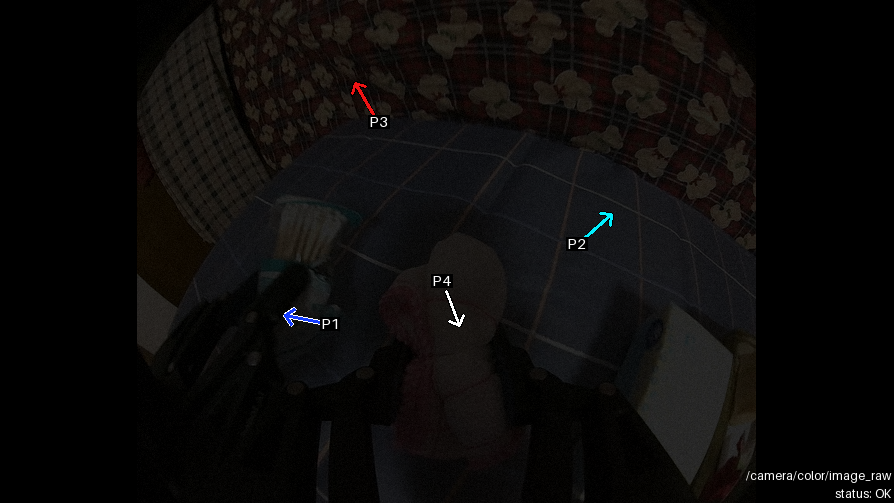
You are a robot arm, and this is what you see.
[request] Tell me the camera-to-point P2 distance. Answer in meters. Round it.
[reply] 0.21 m.
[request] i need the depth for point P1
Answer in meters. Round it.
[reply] 0.11 m.
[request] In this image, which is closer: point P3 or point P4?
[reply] Point P4.
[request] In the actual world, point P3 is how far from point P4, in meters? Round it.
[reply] 0.48 m.
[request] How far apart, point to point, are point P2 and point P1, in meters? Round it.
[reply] 0.30 m.
